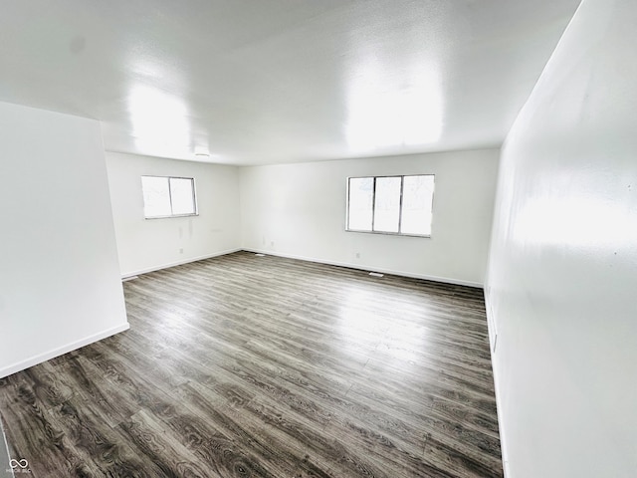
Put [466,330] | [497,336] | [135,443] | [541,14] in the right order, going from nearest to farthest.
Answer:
[541,14]
[135,443]
[497,336]
[466,330]

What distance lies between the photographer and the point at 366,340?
2928 millimetres

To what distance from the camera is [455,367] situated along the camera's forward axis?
2.44m

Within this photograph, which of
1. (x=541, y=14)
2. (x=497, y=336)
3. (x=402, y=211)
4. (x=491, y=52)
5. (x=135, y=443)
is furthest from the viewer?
(x=402, y=211)

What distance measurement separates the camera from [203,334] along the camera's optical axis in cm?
304

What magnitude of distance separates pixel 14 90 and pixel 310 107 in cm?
224

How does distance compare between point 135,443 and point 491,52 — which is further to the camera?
point 135,443

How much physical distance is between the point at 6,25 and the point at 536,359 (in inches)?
110

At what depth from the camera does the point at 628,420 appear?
0.50 meters

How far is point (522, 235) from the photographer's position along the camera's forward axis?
169 cm

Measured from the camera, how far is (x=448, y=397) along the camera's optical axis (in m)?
2.08

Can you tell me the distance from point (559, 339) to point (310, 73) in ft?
5.89

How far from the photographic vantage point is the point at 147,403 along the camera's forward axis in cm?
201

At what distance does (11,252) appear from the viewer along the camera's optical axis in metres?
2.31

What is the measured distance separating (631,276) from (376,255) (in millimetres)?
4923

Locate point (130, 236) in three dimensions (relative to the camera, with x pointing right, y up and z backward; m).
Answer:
(-3.69, 0.05, -5.03)

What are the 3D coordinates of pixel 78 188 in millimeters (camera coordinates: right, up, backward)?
(-2498, 522, -2658)

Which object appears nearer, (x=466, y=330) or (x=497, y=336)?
(x=497, y=336)

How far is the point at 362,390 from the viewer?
2164mm

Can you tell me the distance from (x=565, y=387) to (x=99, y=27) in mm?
2314

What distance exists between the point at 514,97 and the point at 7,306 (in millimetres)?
4632

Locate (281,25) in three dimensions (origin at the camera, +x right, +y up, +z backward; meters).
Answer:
(-0.17, 0.96, -1.15)
